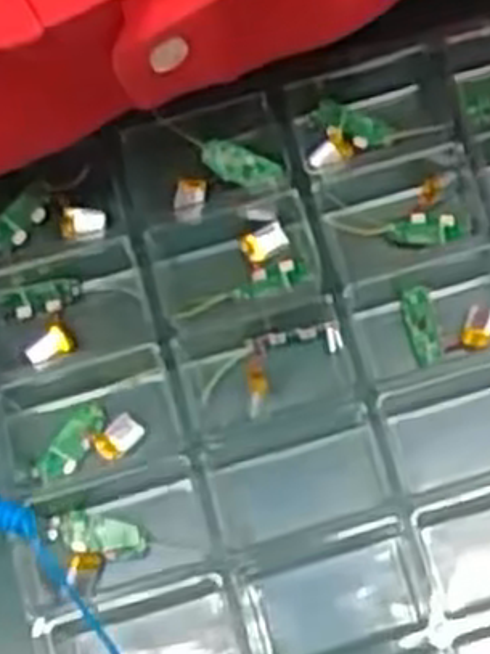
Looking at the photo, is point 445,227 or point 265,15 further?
point 445,227

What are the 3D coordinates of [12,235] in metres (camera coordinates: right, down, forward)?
(-0.079, -0.032, 0.426)

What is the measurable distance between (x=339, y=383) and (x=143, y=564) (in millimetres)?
86

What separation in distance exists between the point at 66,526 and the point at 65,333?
2.50 inches

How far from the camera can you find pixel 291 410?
1.335ft

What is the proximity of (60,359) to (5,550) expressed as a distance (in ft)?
0.21

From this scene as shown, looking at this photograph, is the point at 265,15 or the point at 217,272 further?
the point at 217,272

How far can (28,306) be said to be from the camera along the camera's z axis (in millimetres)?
419

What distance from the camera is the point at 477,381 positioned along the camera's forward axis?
398mm

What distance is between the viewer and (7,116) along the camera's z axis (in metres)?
0.34

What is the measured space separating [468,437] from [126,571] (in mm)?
118

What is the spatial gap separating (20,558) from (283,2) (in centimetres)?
19.5

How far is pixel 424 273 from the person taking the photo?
16.00 inches

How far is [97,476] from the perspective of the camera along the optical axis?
40.3 cm

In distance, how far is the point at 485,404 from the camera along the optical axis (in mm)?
396

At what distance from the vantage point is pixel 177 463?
1.318 feet

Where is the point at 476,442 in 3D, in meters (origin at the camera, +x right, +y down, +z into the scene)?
(0.076, 0.038, 0.393)

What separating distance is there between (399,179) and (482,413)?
8.4cm

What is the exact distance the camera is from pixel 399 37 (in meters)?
0.43

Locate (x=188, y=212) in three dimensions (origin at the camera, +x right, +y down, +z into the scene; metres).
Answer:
(-0.019, -0.039, 0.420)
